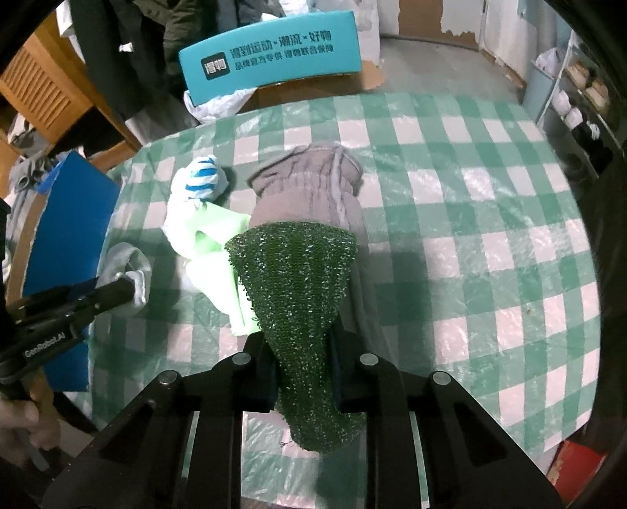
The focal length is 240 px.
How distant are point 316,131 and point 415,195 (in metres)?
0.123

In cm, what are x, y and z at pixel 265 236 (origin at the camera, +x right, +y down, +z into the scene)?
(-1.3, -0.6, 8.3)

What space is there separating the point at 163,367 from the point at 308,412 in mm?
177

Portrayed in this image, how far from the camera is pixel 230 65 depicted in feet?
1.114

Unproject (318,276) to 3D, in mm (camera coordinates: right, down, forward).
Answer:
(5, 8, 85)

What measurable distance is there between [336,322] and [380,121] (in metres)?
0.221

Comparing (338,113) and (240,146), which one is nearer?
(338,113)

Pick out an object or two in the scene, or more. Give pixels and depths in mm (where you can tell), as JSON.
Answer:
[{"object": "grey sock", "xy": [129, 266], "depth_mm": 163}, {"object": "dark green mesh cloth", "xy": [297, 274]}]

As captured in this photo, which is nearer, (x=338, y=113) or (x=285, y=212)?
(x=285, y=212)

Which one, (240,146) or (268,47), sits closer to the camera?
(240,146)

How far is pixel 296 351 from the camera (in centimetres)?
8.0

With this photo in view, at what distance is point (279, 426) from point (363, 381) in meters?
0.122

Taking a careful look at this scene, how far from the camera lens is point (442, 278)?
6.83 inches

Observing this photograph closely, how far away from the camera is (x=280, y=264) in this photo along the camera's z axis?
82 mm

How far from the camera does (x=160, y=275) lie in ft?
0.727

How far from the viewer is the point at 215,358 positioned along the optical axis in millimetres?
186

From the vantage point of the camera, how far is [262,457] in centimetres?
13.4

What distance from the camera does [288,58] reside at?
337 mm
